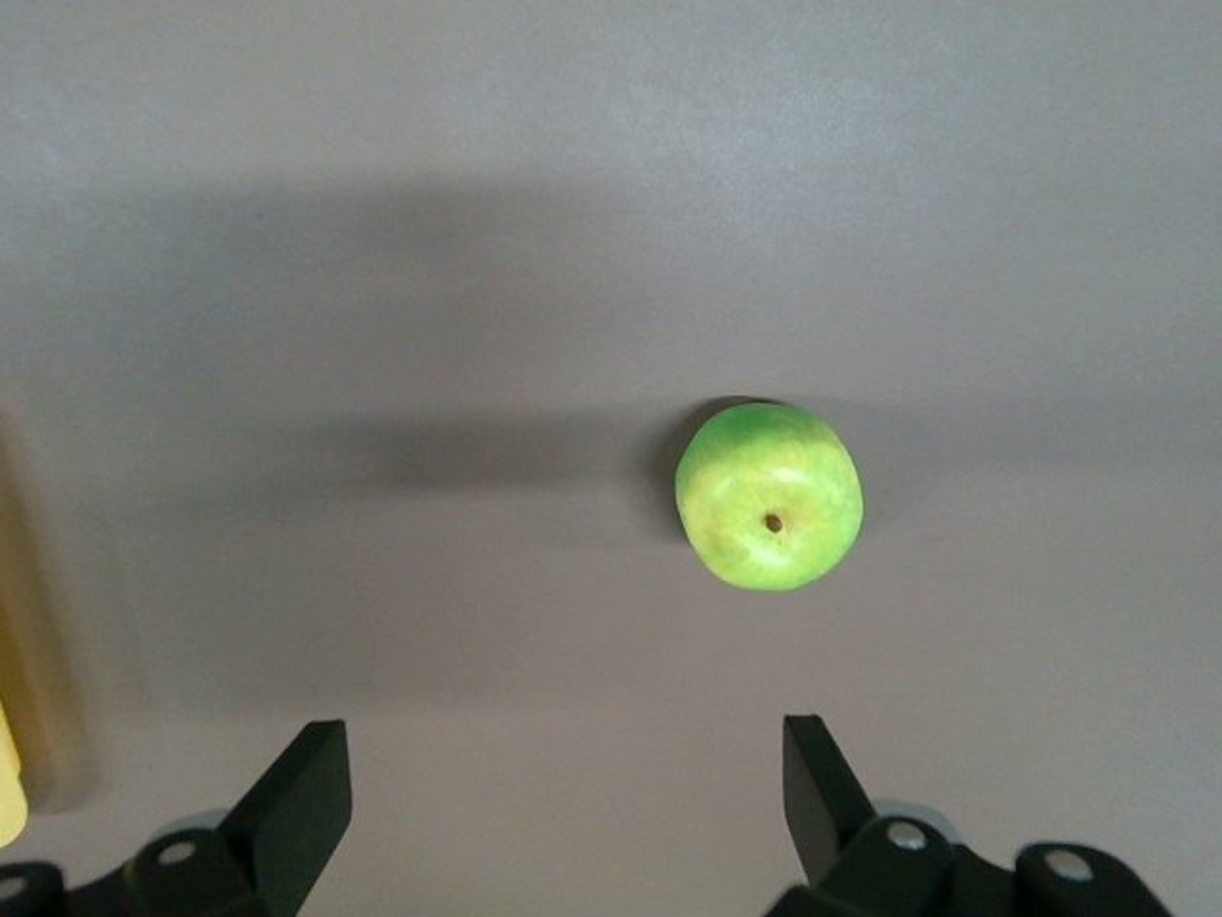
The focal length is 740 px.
The breadth of the apple at (770,495) is about 7.6 cm.
Looking through the camera, the apple at (770,495) is about 30.2 cm away.
